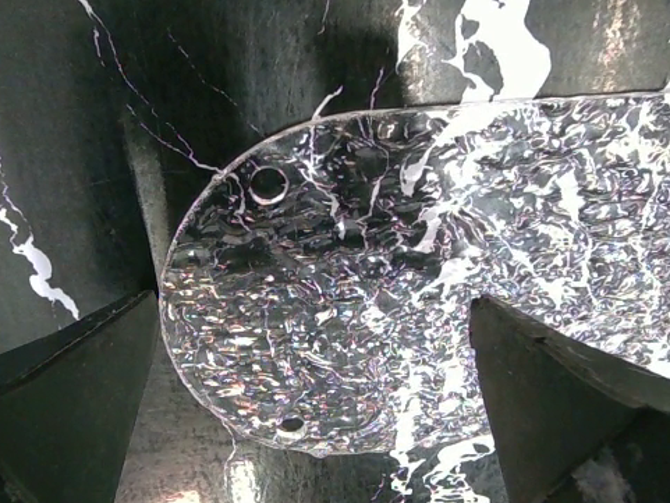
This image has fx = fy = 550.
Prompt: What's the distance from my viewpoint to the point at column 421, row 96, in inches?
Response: The depth is 5.3in.

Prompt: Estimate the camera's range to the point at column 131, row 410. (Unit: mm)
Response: That's 128mm.

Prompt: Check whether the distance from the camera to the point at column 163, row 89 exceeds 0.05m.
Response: yes

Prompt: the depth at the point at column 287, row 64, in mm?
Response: 126mm or so.

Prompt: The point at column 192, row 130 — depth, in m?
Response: The depth is 0.130m.

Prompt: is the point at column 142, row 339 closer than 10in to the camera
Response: yes

